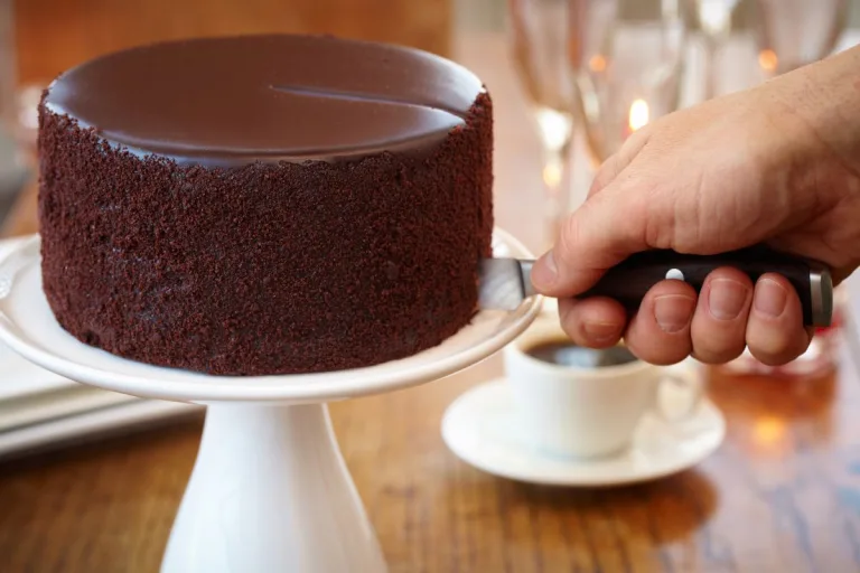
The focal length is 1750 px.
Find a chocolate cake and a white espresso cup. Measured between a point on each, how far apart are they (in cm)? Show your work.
Chocolate cake: at (263, 203), depth ≈ 69.4 cm
White espresso cup: at (589, 396), depth ≈ 87.4 cm
Gap in the image plane ≈ 17.0 cm
Depth gap = 87.4 − 69.4 = 18.0 cm
Total distance = √(gap in the image plane² + depth gap²) = √(17.0² + 18.0²) = 24.8 cm
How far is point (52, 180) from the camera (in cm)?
74.4
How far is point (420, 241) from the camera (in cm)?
72.6
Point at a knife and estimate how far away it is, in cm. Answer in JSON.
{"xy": [663, 266], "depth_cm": 73.5}
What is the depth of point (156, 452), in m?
0.91
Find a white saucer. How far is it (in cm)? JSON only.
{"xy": [519, 462], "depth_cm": 88.3}
